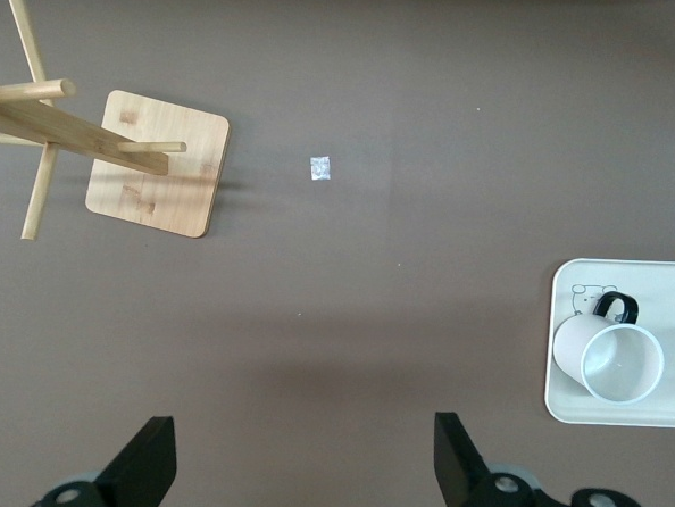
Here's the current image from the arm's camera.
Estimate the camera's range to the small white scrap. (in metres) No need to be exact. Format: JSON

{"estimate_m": 0.57}

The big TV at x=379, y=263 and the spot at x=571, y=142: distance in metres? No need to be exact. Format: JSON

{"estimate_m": null}

